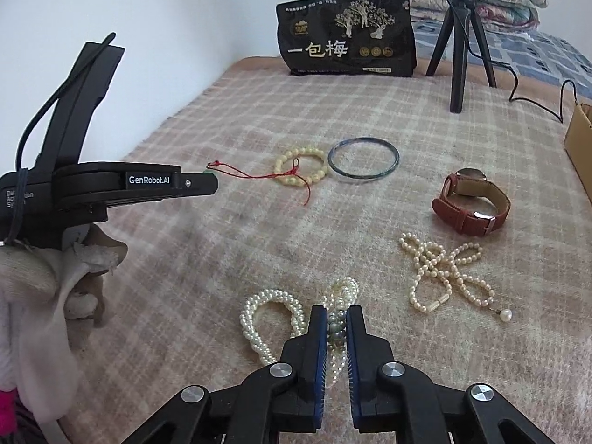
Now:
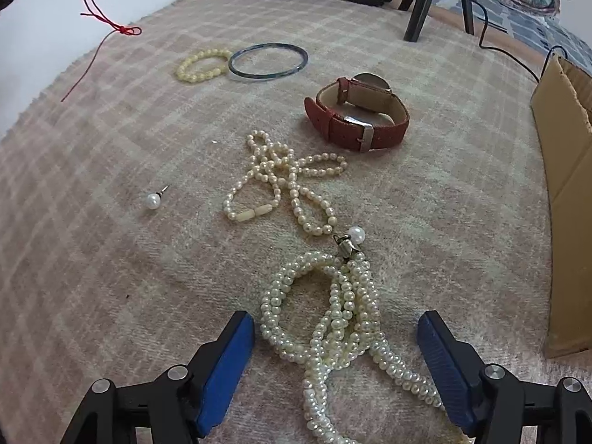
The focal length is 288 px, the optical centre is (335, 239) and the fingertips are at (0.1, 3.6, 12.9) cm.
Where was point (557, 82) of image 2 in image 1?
[589, 135]
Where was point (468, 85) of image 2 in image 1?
[521, 148]
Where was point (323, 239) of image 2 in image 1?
[488, 307]
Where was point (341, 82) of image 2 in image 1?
[452, 179]
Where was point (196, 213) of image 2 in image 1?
[388, 314]
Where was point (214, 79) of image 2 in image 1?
[322, 181]
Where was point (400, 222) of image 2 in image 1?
[528, 282]
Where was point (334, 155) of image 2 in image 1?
[471, 244]
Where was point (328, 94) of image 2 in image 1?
[446, 192]
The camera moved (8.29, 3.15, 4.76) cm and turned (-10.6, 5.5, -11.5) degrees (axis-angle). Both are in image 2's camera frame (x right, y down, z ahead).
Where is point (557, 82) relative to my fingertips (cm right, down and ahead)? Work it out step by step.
In image 1: (589, 135)
Lens distortion: too large to triangulate
Depth ≈ 14.7 cm
Right of the camera ≈ 17.2 cm
Down from the camera ≈ -12.2 cm
From the fingertips = (right, down, depth) − fingertips = (17.2, -12.2, 14.7) − (0.1, 3.6, 12.9) = (17.1, -15.8, 1.8) cm
Is that point where the fingertips would close? no
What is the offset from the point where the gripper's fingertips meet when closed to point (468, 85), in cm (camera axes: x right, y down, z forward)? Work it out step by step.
In image 1: (521, 148)
Lens distortion: too large to triangulate
Depth ≈ 21.4 cm
Right of the camera ≈ 12.1 cm
Down from the camera ≈ -14.1 cm
From the fingertips = (right, down, depth) − fingertips = (12.1, -14.1, 21.4) − (0.1, 3.6, 12.9) = (12.0, -17.7, 8.5) cm
Is that point where the fingertips would close? no
